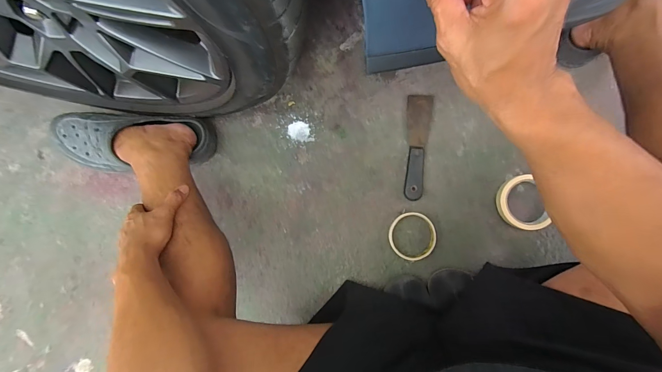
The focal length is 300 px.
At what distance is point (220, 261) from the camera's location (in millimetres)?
448

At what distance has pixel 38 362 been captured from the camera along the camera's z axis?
0.605 metres

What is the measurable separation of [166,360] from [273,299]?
28.9 cm

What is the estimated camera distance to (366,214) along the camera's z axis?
1.866ft

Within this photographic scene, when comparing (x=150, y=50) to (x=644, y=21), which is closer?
(x=150, y=50)

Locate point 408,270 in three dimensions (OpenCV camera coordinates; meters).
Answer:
(0.143, 0.157, 0.554)

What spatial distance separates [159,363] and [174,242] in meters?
0.184

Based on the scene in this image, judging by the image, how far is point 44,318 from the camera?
23.67 inches

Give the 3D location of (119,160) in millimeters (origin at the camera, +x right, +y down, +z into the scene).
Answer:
(-370, -45, 523)

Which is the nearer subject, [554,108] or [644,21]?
[554,108]

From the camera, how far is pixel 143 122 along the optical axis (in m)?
0.540

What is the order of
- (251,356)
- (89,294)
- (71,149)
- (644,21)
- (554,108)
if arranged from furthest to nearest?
(89,294), (71,149), (644,21), (251,356), (554,108)

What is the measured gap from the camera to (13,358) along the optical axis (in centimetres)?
60.4

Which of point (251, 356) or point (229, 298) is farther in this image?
point (229, 298)

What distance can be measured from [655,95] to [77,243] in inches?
39.80

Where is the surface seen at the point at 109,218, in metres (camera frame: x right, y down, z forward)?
(-0.453, 0.067, 0.610)

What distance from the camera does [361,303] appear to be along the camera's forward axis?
0.489 meters

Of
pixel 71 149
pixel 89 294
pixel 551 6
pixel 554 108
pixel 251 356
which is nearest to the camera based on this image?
pixel 551 6

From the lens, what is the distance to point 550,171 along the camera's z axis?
0.775 ft

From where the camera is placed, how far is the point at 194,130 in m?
0.566

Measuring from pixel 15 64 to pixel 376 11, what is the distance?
0.516 meters

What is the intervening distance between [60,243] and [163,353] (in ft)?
1.675

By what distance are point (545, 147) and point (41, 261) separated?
2.837 feet
